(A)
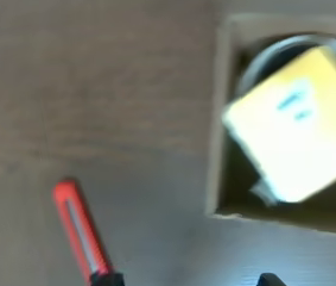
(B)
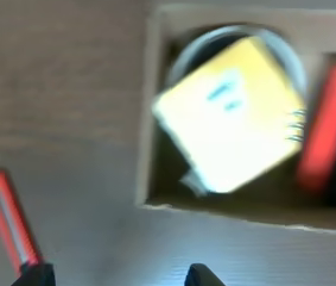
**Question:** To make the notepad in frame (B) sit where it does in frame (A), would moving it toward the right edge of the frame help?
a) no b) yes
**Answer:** b) yes

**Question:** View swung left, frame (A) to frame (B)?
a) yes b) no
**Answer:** b) no

